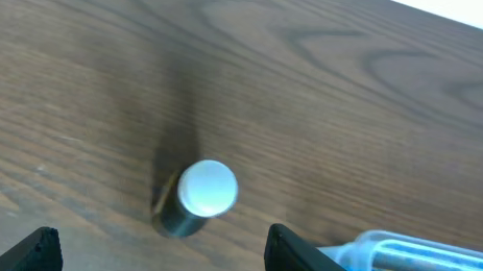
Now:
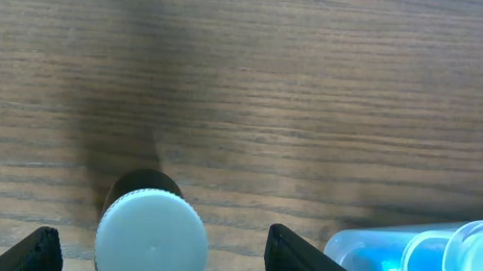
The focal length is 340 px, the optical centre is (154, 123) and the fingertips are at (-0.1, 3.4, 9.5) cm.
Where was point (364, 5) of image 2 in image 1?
[358, 105]
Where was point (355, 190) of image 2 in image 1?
[325, 226]
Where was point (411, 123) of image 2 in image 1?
[375, 192]
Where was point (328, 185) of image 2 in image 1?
[307, 217]
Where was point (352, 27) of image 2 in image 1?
[347, 117]
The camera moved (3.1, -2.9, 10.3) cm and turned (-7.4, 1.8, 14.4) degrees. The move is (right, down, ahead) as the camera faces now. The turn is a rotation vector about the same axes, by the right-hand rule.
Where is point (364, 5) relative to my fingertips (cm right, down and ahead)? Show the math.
Match in image 1: (358, 105)
Lens distortion: small
Without the rotation = (358, 105) rotated by (7.4, -1.8, -14.4) degrees = (332, 12)
Shift in x = 332 - 364 = -32 px
Pixels from centre = 332 - 154 = 178 px
Depth = (focal length * move right - pixels from centre * move ahead) / shift = (340 * 3.1 - 178 * 10.3) / (-32) = (1054 - 1833.4) / (-32) = -779.4 / (-32) = 24.4 cm
Right of the camera ~ 15.2 cm
Down from the camera ~ -8.6 cm
From the fingertips = (right, down, depth) - fingertips = (15.2, -8.6, 24.4) - (-0.1, 3.4, 9.5) = (15.3, -12.0, 14.9) cm
Would the fingertips close on that exact spot? no
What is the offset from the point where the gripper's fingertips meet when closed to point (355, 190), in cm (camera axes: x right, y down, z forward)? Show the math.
Match in image 1: (325, 226)
Lens distortion: small
Without the rotation = (325, 226) rotated by (7.4, -1.8, -14.4) degrees = (322, 137)
Shift in y = 137 - 190 = -53 px
Pixels from centre = 137 - 123 = 14 px
Depth = (focal length * move down - pixels from centre * move ahead) / shift = (340 * (-2.9) - 14 * 10.3) / (-53) = (-986 - 144.2) / (-53) = -1130.2 / (-53) = 21.3 cm
Right of the camera = (x - centre x) * depth / focal length = (355 - 154) * 21.3 / 340 = 12.6 cm
Down from the camera = (y - centre y) * depth / focal length = (190 - 123) * 21.3 / 340 = 4.2 cm
From the fingertips = (right, down, depth) - fingertips = (12.6, 4.2, 21.3) - (-0.1, 3.4, 9.5) = (12.7, 0.8, 11.8) cm
Would the fingertips close on that exact spot? no
